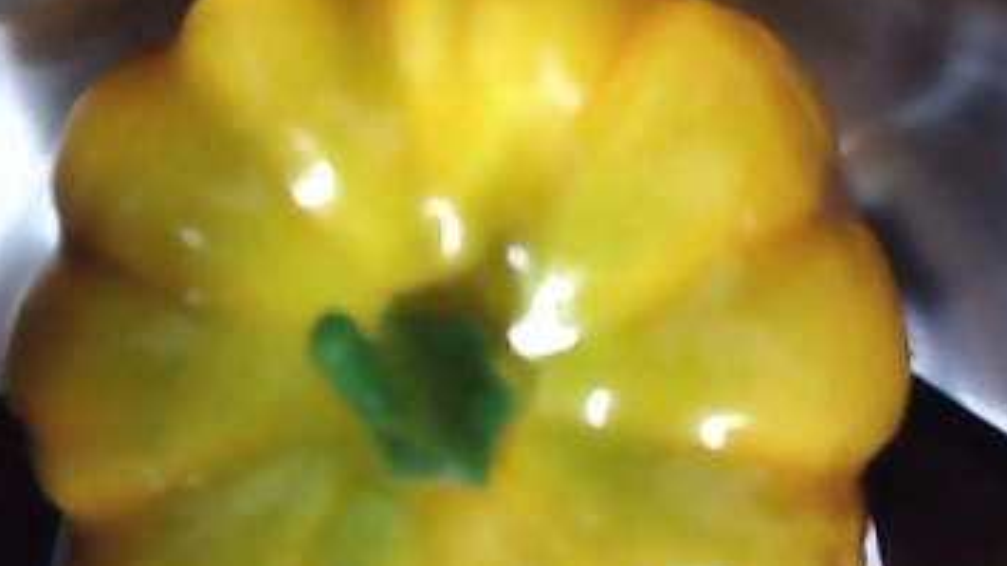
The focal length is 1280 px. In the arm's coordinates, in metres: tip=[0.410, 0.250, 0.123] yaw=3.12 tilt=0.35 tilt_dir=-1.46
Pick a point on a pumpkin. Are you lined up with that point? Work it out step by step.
Pumpkin: pixel (453, 365)
Going straight down, the gripper lands at: (471, 409)
Error right in the picture ~ 0.000 m
Error up in the picture ~ 0.013 m
Picture right, in the arm's axes = (cos(yaw), sin(yaw)) = (cos(3.12), sin(3.12)) = (-1.000, 0.022)
Picture up, in the arm's axes = (-sin(yaw), cos(yaw)) = (-0.022, -1.000)
Move = error right * picture right + error up * picture up = 0.000 * (-1.000, 0.022) + 0.013 * (-0.022, -1.000) = (0.000, -0.013) m
Goal = tip + move = (0.410, 0.250) + (0.000, -0.013) = (0.410, 0.237) m
Length of the move = sqrt(0.000**2 + (-0.013)**2) = 0.013 m
Lined up (within 0.02 m)? 0.013 < 0.02, so yes
